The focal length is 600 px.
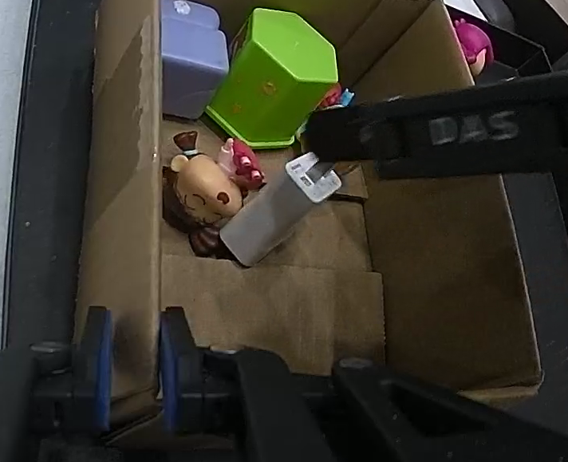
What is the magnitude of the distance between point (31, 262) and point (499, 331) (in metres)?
0.191

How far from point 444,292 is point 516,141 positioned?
14.4 cm

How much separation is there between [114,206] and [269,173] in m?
0.124

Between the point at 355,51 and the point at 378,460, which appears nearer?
the point at 378,460

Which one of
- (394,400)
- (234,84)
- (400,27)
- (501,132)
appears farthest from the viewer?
(400,27)

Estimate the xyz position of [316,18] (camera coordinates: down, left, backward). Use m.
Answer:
(-0.105, -0.019, -0.287)

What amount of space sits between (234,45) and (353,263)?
12.4cm

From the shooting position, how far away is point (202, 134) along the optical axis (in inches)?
11.15

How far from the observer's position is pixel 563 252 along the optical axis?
433mm

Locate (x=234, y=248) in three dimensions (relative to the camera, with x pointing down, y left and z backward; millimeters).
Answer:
(7, 21, -254)

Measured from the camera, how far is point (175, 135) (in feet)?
0.905

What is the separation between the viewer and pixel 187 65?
24.4cm

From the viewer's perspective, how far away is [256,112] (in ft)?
0.892

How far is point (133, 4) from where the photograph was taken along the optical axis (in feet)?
0.649

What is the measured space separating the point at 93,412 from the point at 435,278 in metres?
0.196

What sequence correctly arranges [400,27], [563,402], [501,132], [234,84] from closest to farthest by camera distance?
[501,132]
[234,84]
[400,27]
[563,402]

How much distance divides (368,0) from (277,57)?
0.216 feet

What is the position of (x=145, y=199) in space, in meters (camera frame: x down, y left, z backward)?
(-0.008, 0.037, -0.157)

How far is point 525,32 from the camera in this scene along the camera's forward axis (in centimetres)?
60.0

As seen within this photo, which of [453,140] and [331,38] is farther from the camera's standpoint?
[331,38]

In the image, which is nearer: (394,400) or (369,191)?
(394,400)

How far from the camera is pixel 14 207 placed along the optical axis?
215 mm

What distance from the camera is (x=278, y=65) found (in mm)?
254
